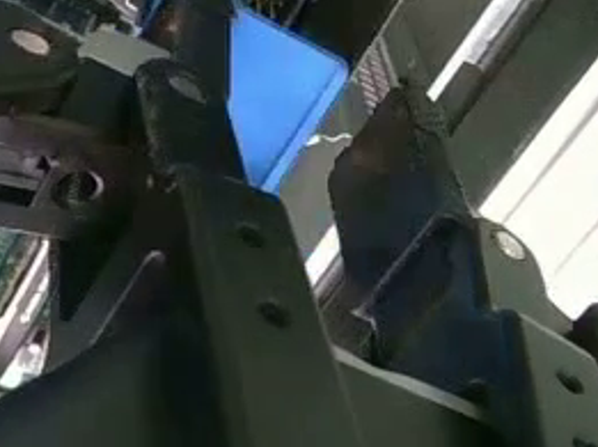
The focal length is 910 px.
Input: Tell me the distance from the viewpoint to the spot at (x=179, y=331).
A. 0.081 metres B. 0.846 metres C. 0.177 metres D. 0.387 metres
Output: A.
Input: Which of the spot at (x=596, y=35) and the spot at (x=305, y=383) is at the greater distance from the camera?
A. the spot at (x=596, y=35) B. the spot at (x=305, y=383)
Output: A.
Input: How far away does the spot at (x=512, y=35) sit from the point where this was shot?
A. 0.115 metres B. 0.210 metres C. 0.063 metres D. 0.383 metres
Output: B.
